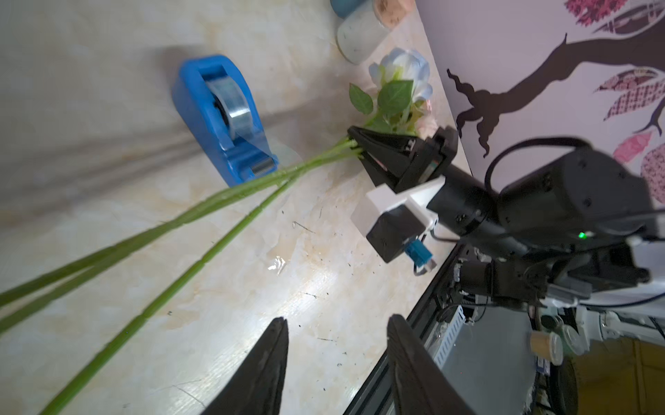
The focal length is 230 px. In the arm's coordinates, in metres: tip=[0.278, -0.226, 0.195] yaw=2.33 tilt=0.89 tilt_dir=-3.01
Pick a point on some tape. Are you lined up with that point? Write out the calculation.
Tape: at (232, 102)
Going straight down, the gripper lands at: (230, 283)
Gap right in the image ≈ -0.027 m
Gap up in the image ≈ 0.149 m
Image right, in the arm's axes = (cos(yaw), sin(yaw)) = (cos(2.33), sin(2.33)) = (-0.688, 0.725)
Image up, in the arm's axes = (-sin(yaw), cos(yaw)) = (-0.725, -0.688)
Move = gap right × image right + gap up × image up = -0.027 × (-0.688, 0.725) + 0.149 × (-0.725, -0.688) = (-0.089, -0.122) m
New position = tip + move = (0.278, -0.226) + (-0.089, -0.122) = (0.189, -0.348) m
Distance to move = √((-0.089)² + (-0.122)²) = 0.151 m
Lined up (within 0.02 m)? 0.151 ≥ 0.02, so no
